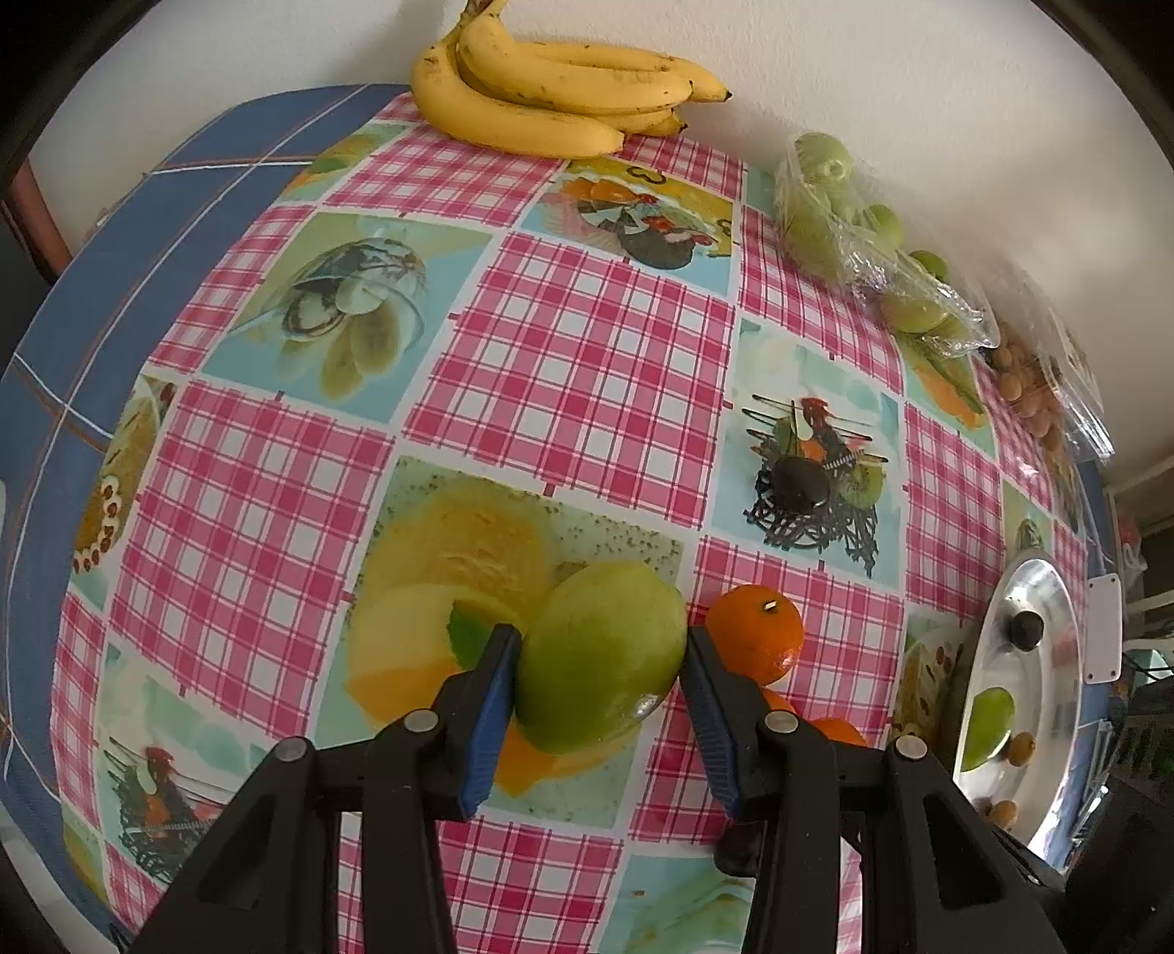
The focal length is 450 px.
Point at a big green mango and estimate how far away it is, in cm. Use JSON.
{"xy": [603, 669], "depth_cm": 9.5}
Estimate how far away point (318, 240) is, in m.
0.17
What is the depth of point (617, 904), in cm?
12.6
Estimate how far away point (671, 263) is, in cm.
20.6
